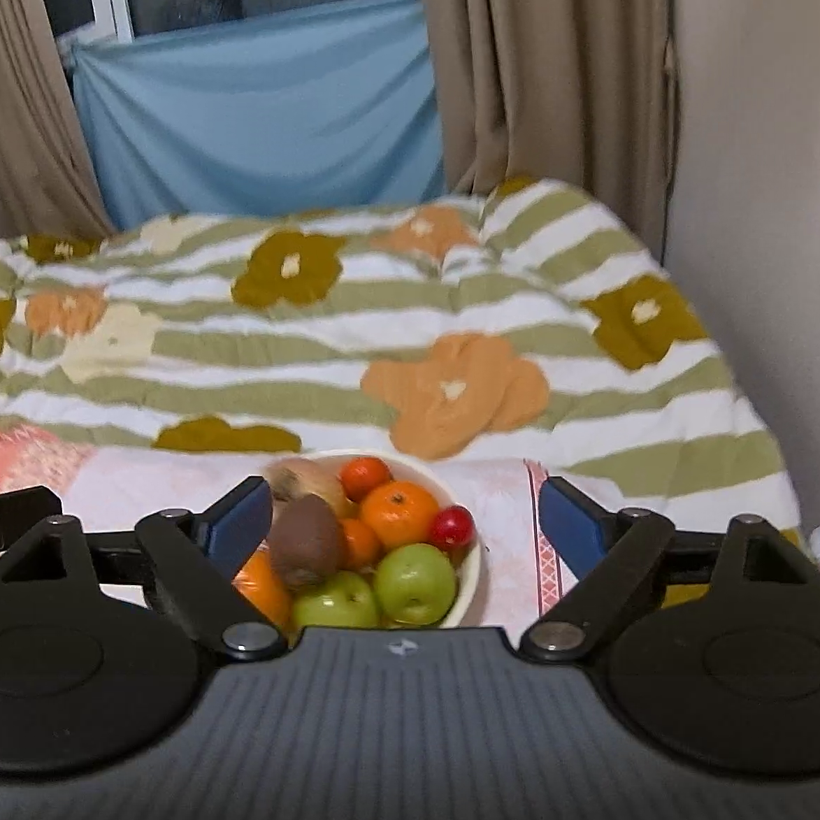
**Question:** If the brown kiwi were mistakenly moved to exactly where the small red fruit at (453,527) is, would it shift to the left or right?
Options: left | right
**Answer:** right

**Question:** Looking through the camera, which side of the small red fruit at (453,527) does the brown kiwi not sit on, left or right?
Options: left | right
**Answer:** right

